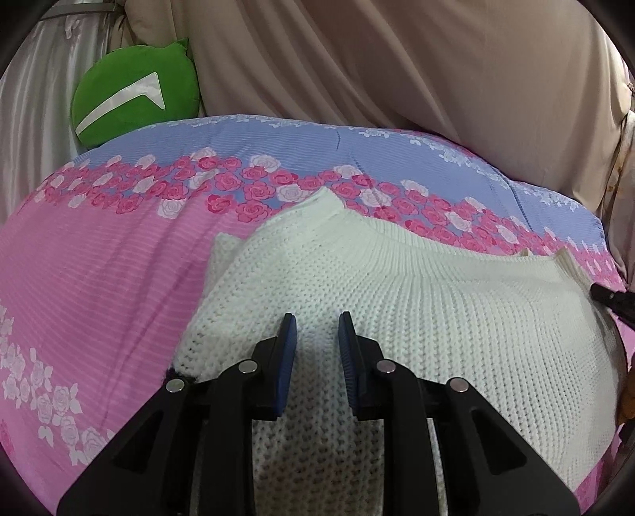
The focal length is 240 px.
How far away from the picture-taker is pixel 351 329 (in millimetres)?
101

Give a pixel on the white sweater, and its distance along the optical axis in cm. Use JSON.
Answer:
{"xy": [397, 285], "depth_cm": 14.3}

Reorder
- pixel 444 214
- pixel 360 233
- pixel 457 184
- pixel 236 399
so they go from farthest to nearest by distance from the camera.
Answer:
pixel 457 184 → pixel 444 214 → pixel 360 233 → pixel 236 399

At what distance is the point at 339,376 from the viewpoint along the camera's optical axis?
0.322 feet

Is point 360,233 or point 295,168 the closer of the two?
point 360,233

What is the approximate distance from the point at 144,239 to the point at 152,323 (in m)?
0.087

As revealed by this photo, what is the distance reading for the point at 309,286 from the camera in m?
0.130

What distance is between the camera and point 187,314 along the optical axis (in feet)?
0.441

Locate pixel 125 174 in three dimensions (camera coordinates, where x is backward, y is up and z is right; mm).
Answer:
(-248, 116, -270)

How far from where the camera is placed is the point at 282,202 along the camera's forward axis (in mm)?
229

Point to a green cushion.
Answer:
[131, 103]

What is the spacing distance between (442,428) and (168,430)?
0.266 feet

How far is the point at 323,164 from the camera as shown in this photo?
29.4cm

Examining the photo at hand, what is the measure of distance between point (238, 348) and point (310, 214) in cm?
10.0

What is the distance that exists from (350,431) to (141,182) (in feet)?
1.073

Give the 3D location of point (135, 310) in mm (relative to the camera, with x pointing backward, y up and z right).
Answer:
(-127, -37, -123)

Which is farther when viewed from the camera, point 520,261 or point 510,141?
point 510,141

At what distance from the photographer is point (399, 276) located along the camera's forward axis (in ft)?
0.495

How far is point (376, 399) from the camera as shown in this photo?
0.211 feet
